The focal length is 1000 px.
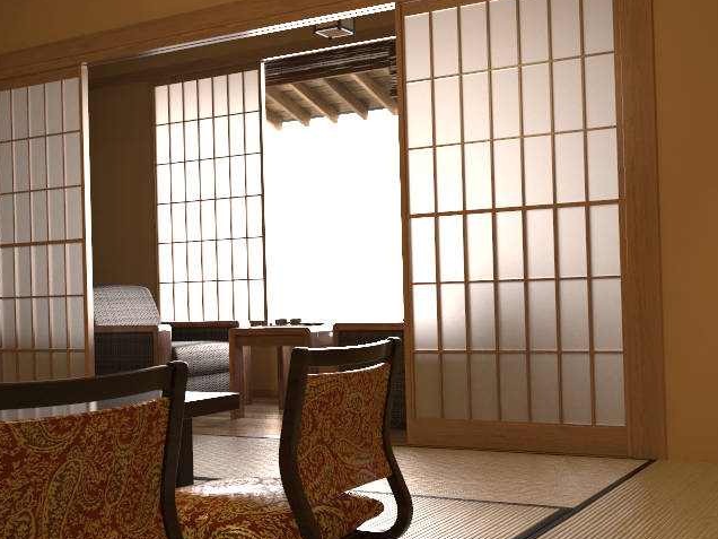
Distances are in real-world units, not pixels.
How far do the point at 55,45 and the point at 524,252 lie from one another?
9.48ft

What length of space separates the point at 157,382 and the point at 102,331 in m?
4.09

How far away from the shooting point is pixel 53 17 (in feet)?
17.9

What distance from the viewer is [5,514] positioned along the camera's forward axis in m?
1.56

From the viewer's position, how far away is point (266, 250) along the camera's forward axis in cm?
680

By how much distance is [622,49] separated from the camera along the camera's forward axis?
390 cm

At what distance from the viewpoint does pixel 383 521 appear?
290 cm

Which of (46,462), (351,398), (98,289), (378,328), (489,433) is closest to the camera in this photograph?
(46,462)

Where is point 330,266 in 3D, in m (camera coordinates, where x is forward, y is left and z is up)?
(13.68, 0.39, 0.04)

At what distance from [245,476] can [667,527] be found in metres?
1.59

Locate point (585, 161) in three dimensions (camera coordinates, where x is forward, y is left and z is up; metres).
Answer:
(4.01, -0.90, 0.43)

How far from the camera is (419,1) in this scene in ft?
14.4

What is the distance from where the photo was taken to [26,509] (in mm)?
1587

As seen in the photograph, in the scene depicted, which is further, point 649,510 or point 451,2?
point 451,2

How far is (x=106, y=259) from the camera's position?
7526 millimetres

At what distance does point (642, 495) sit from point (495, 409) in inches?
133

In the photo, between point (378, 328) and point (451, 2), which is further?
point (378, 328)

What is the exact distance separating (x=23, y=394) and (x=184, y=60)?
231 inches

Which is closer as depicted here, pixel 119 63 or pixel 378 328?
pixel 378 328

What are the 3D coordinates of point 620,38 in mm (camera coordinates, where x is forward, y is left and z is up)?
(3905, -1015, 894)

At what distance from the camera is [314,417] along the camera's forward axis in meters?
2.31

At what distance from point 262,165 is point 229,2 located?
6.74 feet

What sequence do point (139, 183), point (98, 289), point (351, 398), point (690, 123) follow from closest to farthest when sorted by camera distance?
point (351, 398) → point (690, 123) → point (98, 289) → point (139, 183)
